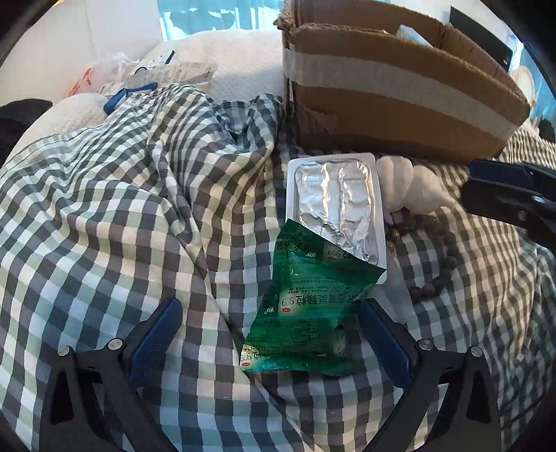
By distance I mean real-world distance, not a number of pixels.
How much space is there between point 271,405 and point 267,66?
44.2cm

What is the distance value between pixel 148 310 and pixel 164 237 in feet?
0.13

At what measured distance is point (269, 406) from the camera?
0.297 feet

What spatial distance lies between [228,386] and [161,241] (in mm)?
84

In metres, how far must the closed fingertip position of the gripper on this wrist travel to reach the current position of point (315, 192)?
0.07

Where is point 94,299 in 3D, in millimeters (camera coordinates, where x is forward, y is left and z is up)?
(73, 83, -29)

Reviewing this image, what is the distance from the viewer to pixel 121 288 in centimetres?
8.6

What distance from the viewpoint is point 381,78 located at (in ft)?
0.35

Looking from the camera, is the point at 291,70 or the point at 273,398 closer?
the point at 273,398

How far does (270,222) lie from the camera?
0.15 metres

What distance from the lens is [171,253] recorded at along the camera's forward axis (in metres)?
0.11

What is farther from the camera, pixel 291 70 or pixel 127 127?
pixel 127 127

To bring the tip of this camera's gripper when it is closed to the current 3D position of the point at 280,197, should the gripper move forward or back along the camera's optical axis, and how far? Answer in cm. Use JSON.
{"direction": "forward", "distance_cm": 3.4}

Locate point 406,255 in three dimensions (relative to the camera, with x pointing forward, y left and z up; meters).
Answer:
(0.139, -0.105, -0.012)

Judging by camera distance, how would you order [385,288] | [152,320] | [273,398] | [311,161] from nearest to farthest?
1. [152,320]
2. [273,398]
3. [385,288]
4. [311,161]

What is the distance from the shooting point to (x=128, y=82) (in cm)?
30.8

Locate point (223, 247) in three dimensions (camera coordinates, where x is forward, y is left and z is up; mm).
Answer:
(144, 32, -6)

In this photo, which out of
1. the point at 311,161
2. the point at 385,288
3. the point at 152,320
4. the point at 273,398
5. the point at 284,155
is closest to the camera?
the point at 152,320

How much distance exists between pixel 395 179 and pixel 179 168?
0.16 meters

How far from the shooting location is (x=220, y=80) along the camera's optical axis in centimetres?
28.0

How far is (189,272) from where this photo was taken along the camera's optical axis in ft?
0.36

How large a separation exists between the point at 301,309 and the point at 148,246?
0.286 feet

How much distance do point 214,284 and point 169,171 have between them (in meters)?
0.09

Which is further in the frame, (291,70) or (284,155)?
(284,155)

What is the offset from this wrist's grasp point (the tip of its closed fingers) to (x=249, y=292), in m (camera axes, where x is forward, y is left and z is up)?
(0.001, 0.013, 0.001)

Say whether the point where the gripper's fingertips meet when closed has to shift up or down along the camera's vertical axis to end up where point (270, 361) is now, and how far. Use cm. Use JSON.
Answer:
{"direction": "down", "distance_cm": 3.1}

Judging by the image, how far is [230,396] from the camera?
8.2cm
